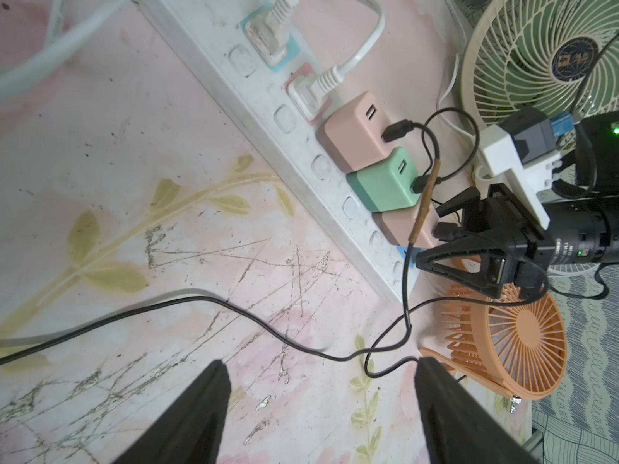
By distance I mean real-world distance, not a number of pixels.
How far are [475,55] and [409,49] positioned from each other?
0.314ft

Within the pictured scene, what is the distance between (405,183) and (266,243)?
0.117 metres

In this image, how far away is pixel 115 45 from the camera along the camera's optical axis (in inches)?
5.99

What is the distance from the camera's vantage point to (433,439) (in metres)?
0.084

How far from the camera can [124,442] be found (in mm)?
154

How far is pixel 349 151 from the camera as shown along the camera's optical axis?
0.203 m

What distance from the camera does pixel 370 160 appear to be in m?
0.198

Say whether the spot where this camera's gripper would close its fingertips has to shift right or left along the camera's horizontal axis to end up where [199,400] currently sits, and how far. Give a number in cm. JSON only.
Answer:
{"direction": "left", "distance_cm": 3.7}

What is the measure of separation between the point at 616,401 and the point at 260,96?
0.818 metres

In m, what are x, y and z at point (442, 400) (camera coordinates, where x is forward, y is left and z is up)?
(0.076, -0.040, -0.047)

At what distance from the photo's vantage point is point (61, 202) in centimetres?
14.1

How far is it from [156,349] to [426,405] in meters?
0.150

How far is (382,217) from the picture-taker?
0.761ft

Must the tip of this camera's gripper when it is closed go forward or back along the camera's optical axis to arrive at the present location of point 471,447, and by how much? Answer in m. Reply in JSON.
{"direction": "back", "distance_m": 0.034}

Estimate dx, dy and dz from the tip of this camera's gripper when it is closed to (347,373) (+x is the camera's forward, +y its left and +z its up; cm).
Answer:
(14.4, -3.0, -7.3)

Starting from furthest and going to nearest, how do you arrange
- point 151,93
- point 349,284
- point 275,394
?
point 349,284
point 275,394
point 151,93

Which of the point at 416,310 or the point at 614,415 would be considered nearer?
the point at 416,310

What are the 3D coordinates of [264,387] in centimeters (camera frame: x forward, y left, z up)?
(19.7, 3.2, -10.8)

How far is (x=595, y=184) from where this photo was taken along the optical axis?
21.1 centimetres

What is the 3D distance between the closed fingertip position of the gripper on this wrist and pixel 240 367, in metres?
0.114

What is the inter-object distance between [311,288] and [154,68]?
0.586ft

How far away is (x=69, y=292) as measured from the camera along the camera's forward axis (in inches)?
5.59

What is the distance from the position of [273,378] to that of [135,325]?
0.101 m

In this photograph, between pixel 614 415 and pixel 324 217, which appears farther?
pixel 614 415

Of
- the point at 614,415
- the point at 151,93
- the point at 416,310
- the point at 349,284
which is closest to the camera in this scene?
the point at 151,93

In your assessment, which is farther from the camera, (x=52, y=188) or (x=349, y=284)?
(x=349, y=284)

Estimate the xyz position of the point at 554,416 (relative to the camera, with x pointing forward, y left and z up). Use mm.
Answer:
(551, -546, -382)
